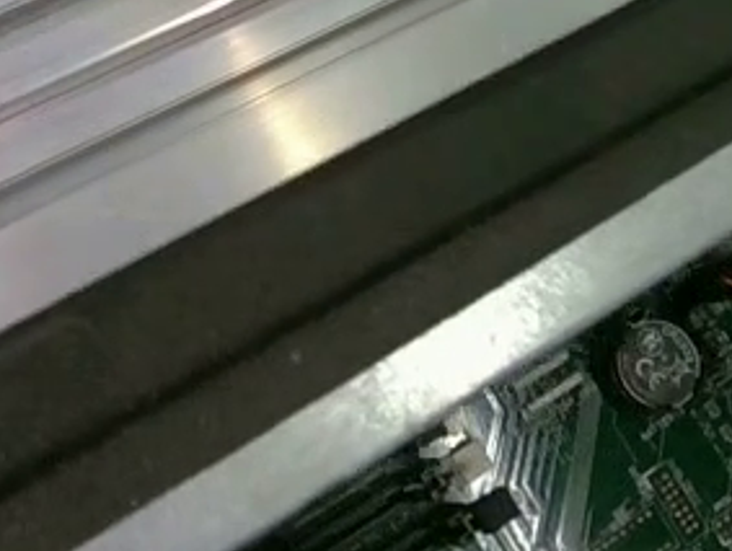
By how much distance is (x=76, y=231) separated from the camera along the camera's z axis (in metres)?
0.231

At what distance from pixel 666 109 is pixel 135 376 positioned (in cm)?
4.3

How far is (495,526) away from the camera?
0.671ft

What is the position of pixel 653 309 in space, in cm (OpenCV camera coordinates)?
(6.5, 0.7, 24.1)

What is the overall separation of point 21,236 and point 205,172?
0.045 metres

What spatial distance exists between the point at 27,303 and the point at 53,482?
0.570ft

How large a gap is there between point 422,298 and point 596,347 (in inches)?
6.86

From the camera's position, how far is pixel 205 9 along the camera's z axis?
0.251 m

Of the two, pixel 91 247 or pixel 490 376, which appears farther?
pixel 91 247

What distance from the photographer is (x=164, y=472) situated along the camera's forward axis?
6.2cm

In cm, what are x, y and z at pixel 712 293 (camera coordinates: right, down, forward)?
(8.0, 0.4, 24.6)

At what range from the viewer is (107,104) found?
0.240 m

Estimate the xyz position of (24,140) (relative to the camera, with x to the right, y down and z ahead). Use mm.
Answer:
(-80, -31, 233)

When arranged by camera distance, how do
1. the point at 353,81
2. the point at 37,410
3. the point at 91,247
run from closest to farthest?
the point at 37,410
the point at 91,247
the point at 353,81

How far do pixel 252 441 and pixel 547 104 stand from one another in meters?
0.031

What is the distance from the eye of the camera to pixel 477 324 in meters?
0.070

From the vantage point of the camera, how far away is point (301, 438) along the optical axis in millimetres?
65

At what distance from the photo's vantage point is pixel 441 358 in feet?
0.225

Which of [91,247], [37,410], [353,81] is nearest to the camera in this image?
[37,410]

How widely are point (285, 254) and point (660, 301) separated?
191 mm

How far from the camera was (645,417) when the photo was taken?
0.777ft

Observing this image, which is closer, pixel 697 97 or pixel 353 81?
pixel 697 97
